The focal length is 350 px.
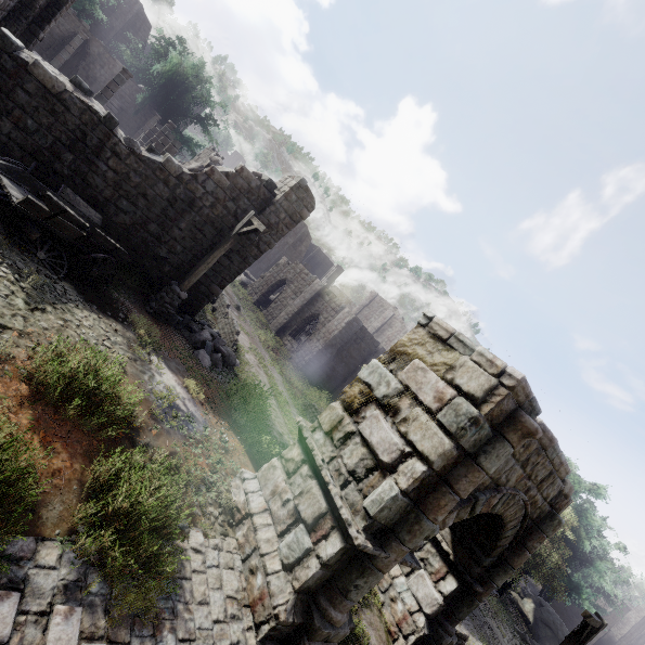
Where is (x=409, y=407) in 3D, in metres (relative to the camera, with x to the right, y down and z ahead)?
(1.67, 1.62, 6.65)

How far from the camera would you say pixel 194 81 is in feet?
116

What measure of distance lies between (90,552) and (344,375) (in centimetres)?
2411

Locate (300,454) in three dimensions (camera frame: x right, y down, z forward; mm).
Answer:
(-463, 2855, 7539)

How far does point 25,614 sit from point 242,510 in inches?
158

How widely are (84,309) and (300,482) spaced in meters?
6.32

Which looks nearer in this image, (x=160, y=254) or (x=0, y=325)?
(x=0, y=325)

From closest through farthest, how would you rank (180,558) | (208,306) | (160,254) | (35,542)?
1. (35,542)
2. (180,558)
3. (160,254)
4. (208,306)

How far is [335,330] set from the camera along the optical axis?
2521 centimetres

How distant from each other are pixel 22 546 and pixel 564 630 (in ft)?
154

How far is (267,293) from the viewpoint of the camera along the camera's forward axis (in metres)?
33.3

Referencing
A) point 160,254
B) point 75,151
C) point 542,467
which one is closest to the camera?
point 542,467

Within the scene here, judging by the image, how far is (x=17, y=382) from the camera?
5.32 meters

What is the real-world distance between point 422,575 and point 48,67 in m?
17.2

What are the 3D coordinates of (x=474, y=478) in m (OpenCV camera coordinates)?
(2.64, 2.70, 6.01)

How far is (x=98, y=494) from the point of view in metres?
5.25

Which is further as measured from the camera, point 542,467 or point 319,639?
point 542,467

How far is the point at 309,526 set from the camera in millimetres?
6400

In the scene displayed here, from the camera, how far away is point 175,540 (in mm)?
5365

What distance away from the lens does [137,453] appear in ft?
19.1

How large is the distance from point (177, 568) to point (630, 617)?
81.9m

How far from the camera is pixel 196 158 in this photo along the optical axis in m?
25.2

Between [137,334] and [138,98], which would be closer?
[137,334]
